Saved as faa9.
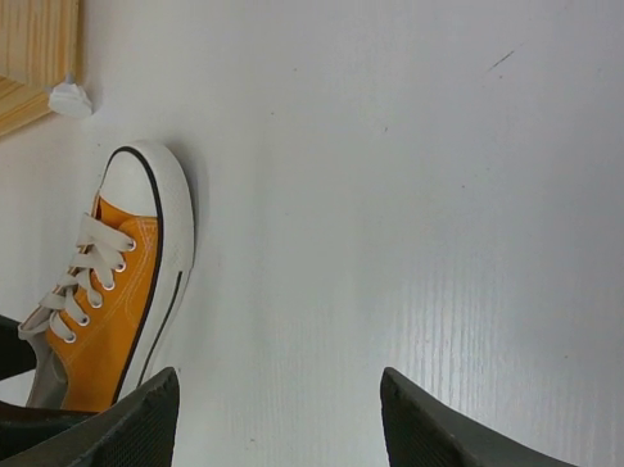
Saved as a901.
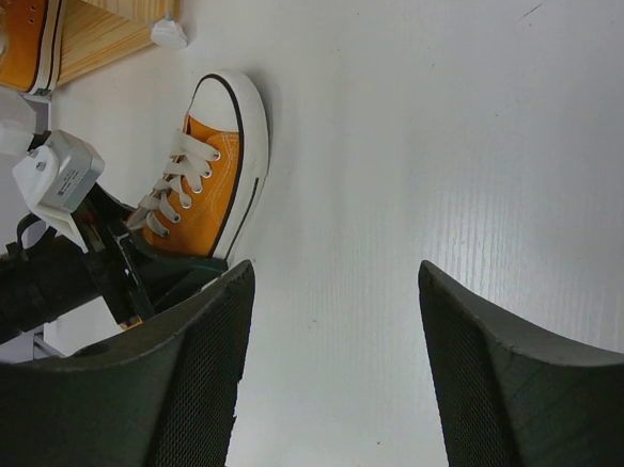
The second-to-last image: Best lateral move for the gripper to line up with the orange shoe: left.
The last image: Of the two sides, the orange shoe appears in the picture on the left.
